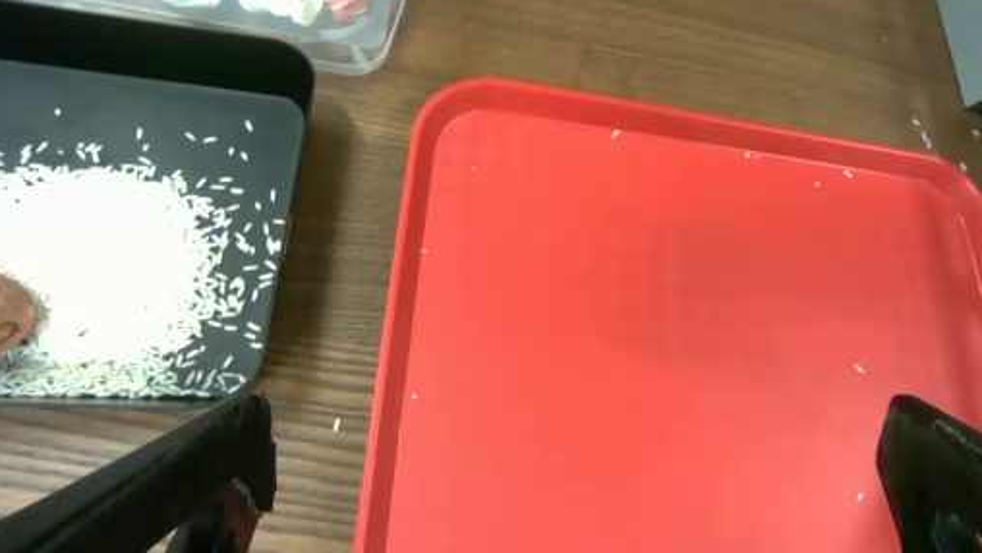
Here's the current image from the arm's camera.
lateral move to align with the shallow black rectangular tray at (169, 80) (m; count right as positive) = -0.224
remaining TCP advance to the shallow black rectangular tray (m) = 0.263
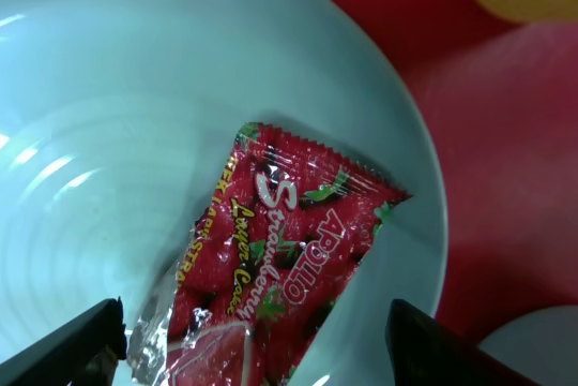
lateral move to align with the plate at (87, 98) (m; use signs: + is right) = -0.047
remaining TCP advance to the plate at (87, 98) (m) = 0.028
